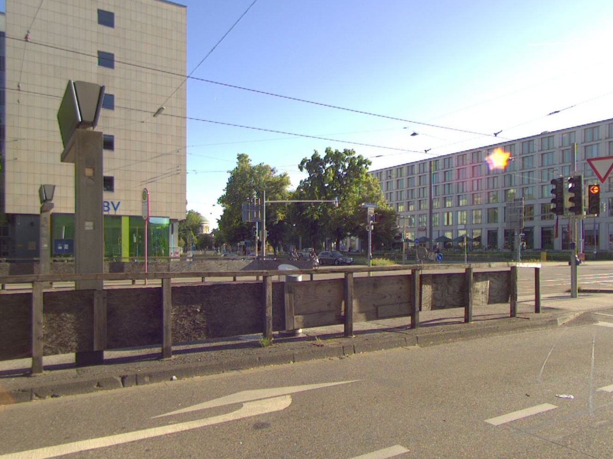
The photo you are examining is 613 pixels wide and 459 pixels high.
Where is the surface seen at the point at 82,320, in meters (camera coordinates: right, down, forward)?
(-2.54, 0.99, 4.99)

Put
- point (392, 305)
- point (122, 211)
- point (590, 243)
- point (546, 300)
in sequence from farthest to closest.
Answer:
point (590, 243) → point (122, 211) → point (546, 300) → point (392, 305)

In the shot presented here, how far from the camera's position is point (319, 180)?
6862 centimetres

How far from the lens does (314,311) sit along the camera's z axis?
6811mm

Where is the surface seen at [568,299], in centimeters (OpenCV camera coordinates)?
(702, 183, 1264)

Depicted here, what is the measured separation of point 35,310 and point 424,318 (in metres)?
6.64

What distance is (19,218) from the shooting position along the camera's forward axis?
111 feet

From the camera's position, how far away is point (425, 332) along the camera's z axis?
7285 mm

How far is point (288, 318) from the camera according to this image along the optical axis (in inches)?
258

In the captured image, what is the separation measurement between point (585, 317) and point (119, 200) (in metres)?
35.3

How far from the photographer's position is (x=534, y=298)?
1269 centimetres

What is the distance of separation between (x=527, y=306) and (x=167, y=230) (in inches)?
1336

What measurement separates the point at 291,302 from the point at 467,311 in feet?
16.4

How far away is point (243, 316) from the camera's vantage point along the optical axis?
6.20m

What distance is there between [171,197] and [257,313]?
3592 centimetres

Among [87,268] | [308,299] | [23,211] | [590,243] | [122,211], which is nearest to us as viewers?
[87,268]

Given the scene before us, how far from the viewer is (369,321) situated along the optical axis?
8.50 metres

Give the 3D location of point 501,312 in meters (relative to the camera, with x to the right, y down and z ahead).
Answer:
(4.02, 1.66, 9.65)

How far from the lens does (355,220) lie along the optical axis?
6251cm

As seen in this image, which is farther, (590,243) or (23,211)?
(590,243)

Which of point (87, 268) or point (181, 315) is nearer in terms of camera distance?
point (87, 268)

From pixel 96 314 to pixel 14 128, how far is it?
3560cm

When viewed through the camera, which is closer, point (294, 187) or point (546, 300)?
point (546, 300)
